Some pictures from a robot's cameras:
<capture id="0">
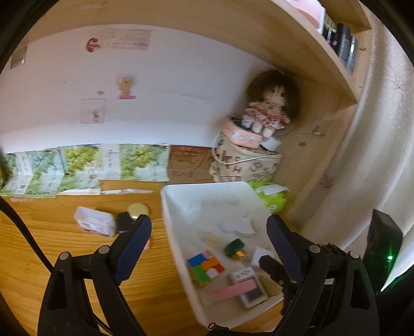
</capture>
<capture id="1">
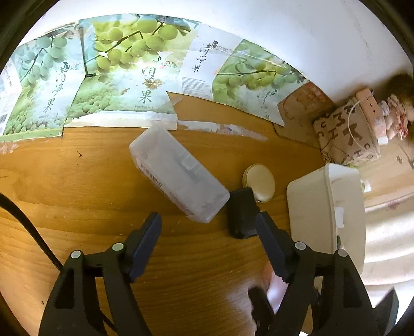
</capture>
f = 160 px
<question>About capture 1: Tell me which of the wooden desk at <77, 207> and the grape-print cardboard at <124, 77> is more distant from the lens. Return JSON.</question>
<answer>{"answer": "grape-print cardboard"}</answer>
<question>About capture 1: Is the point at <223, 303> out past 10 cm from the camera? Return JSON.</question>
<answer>{"answer": true}</answer>
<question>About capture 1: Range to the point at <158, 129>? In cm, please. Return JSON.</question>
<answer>{"answer_cm": 12.2}</answer>
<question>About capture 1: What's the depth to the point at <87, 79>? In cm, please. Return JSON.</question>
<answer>{"answer_cm": 15.3}</answer>
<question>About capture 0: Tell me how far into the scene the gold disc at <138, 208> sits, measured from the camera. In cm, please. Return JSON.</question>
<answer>{"answer_cm": 35.2}</answer>
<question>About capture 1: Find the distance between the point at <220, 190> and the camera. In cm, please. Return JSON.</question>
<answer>{"answer_cm": 12.9}</answer>
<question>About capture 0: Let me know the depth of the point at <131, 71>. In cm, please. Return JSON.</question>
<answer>{"answer_cm": 29.7}</answer>
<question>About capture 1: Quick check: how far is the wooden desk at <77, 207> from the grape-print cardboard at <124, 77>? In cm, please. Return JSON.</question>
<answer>{"answer_cm": 18.2}</answer>
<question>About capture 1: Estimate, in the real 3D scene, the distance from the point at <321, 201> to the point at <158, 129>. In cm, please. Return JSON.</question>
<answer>{"answer_cm": 20.6}</answer>
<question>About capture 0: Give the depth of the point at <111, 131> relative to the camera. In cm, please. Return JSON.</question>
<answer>{"answer_cm": 36.8}</answer>
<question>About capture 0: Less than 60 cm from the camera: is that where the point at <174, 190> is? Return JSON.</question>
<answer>{"answer": true}</answer>
